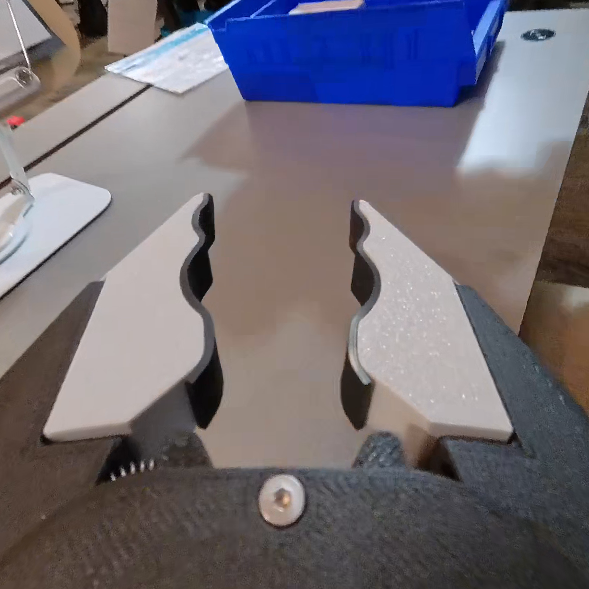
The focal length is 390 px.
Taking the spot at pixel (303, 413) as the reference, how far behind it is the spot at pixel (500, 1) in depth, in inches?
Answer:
5.8
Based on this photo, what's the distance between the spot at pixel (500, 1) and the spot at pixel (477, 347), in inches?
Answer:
18.7
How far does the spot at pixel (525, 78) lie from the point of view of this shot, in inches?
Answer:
14.5
